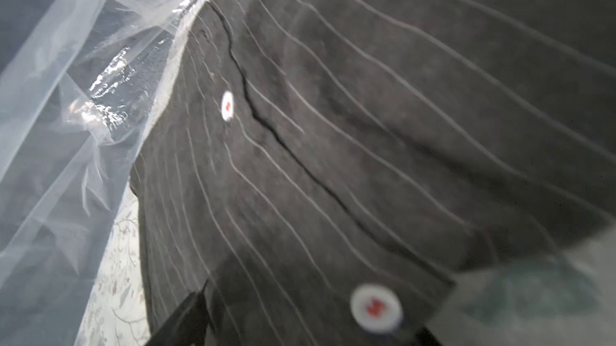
the dark pinstriped garment at x=453, y=65 position wrt fingertips: 38 mm right; 75 mm up; 6 mm forward
